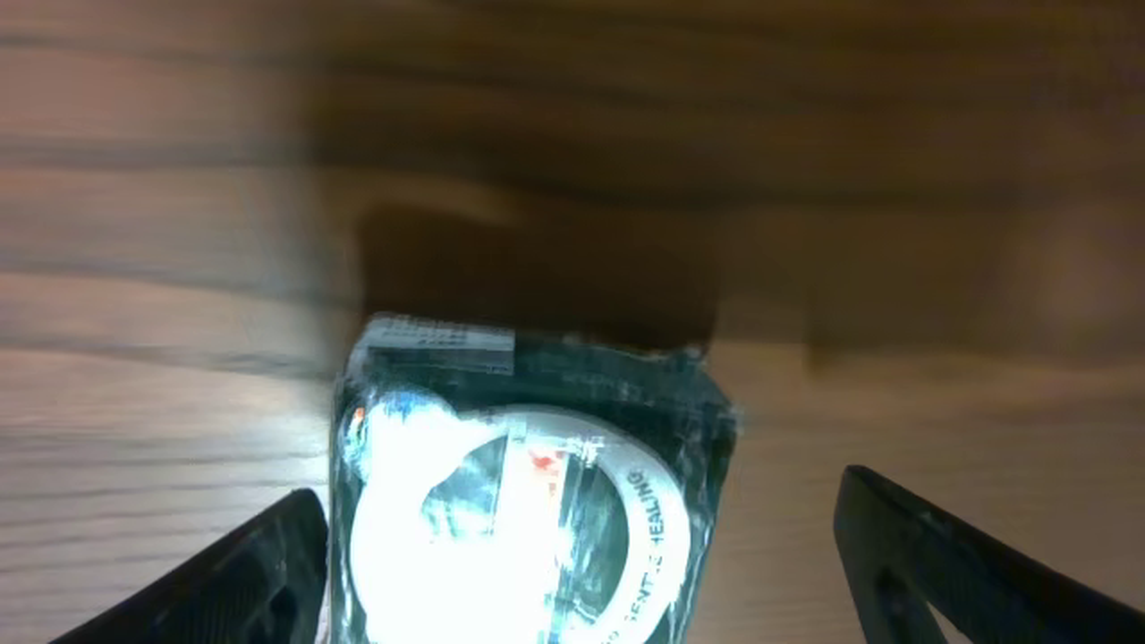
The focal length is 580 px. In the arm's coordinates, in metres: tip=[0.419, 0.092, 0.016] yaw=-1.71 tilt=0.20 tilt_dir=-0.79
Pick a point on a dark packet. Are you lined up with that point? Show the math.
Dark packet: at (535, 467)
Spot straight below the gripper: (566, 532)
Offset right in the picture ≈ -0.006 m
Offset up in the picture ≈ 0.018 m
Picture right, in the arm's axes = (cos(yaw), sin(yaw)) = (cos(-1.71), sin(-1.71)) = (-0.139, -0.990)
Picture up, in the arm's axes = (-sin(yaw), cos(yaw)) = (0.990, -0.139)
Move = offset right · picture right + offset up · picture up = -0.006 · (-0.139, -0.990) + 0.018 · (0.990, -0.139) = (0.019, 0.003) m
Goal = tip + move = (0.419, 0.092) + (0.019, 0.003) = (0.438, 0.095) m
Length of the move = √(0.019² + 0.003²) = 0.019 m
Lined up (within 0.02 m)? 0.019 < 0.02, so yes
